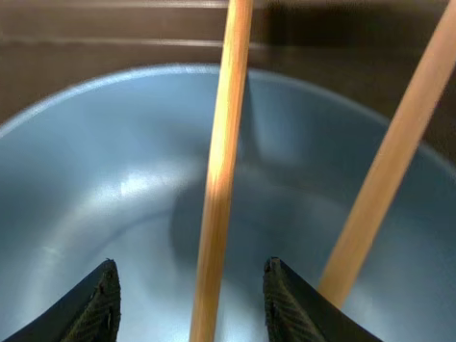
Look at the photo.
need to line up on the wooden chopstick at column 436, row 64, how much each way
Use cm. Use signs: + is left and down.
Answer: (-6.4, -6.3)
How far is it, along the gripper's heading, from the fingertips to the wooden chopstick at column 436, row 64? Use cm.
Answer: 1.1
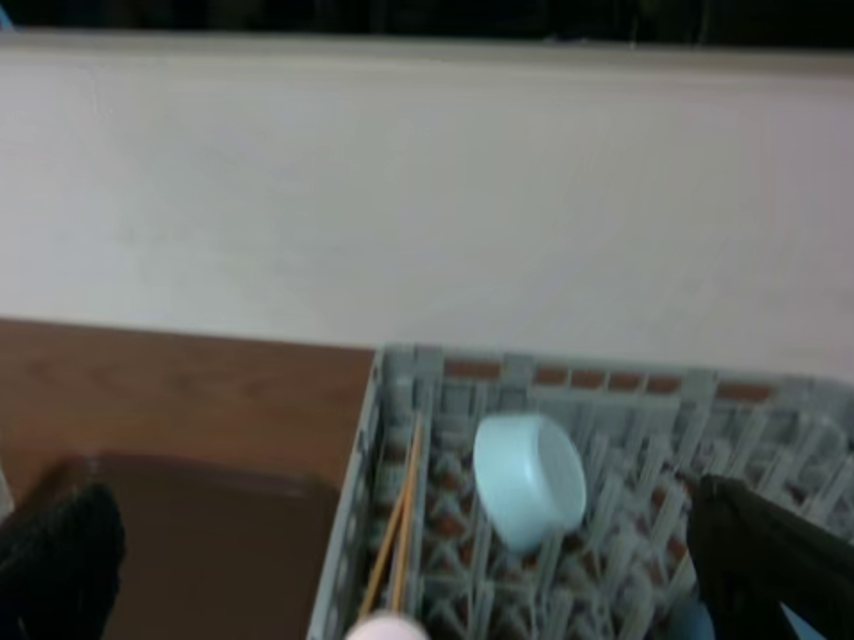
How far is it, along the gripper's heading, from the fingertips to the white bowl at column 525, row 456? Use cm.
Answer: 29.8
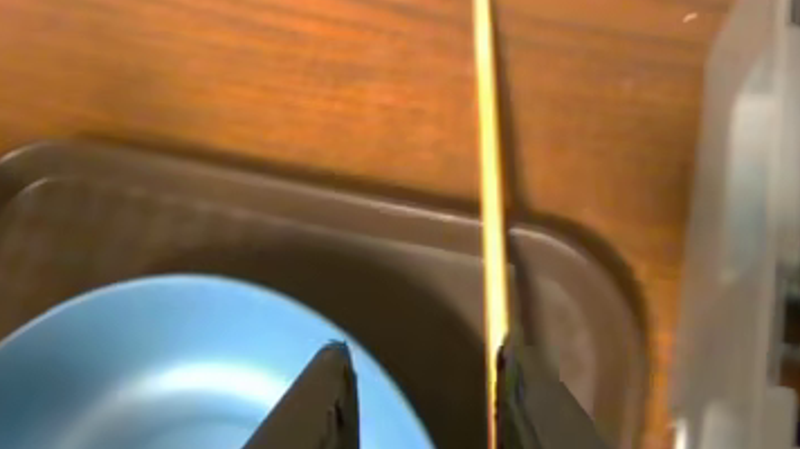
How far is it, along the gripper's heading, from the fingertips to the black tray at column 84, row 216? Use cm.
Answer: 20.5
